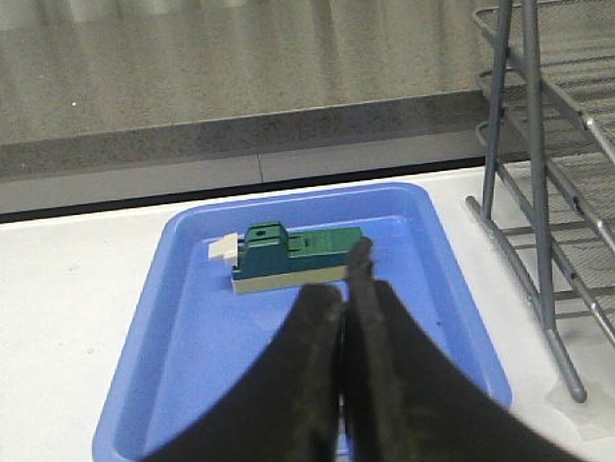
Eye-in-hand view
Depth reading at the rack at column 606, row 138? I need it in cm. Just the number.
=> 35.3
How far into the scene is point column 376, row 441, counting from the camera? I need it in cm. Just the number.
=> 7.6
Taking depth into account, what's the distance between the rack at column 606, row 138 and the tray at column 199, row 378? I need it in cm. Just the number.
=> 32.8
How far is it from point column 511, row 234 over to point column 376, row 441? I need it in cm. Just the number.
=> 54.4
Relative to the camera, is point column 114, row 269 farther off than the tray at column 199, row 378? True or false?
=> true
